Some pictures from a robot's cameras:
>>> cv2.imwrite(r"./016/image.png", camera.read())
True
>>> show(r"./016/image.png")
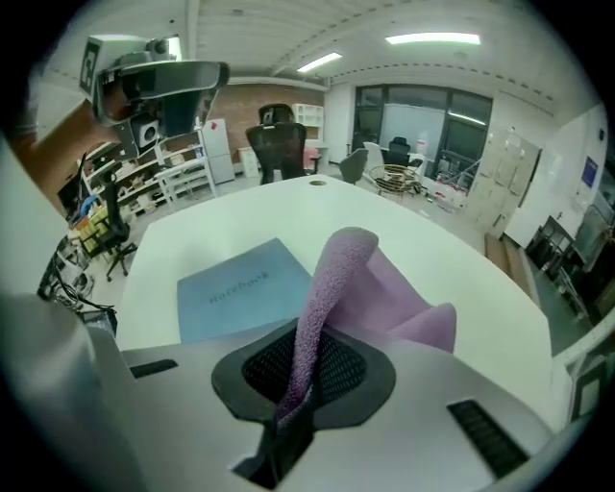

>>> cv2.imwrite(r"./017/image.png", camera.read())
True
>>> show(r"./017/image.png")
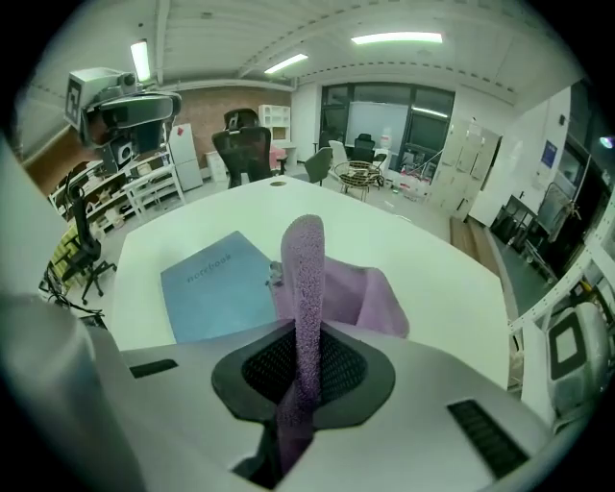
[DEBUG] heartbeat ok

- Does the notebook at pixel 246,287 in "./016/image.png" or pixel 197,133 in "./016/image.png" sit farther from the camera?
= pixel 197,133 in "./016/image.png"
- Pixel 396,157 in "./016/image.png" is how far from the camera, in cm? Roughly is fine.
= 274
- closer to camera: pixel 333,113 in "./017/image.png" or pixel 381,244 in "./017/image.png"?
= pixel 381,244 in "./017/image.png"
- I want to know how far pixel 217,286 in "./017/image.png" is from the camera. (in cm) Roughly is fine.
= 16
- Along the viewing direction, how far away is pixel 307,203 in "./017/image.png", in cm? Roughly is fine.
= 37
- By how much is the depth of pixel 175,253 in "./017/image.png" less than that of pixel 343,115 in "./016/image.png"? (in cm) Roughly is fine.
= 305
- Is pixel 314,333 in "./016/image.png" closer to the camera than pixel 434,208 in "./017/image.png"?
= yes
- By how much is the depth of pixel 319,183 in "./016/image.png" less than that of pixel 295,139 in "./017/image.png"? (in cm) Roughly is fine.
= 368
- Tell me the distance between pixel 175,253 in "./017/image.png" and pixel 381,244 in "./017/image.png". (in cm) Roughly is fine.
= 39
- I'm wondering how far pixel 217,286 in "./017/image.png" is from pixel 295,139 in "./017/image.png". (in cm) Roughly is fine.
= 539
